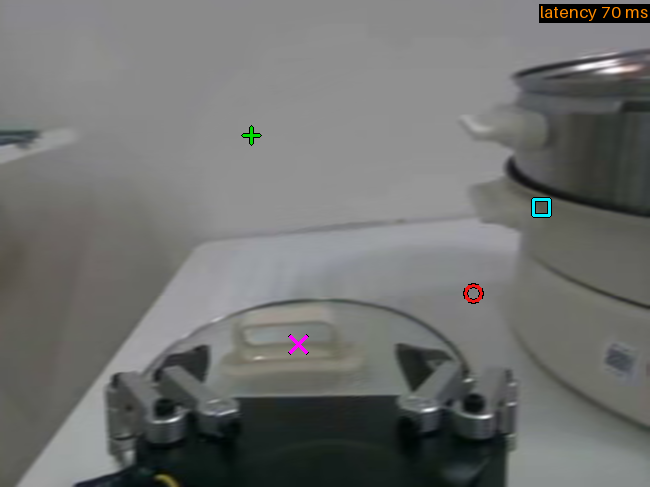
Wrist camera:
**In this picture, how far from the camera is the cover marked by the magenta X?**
Roughly 361 mm.

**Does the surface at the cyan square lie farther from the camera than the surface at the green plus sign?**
no

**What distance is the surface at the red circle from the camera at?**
The surface at the red circle sits about 512 mm away.

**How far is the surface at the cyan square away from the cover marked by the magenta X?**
It comes to 199 mm.

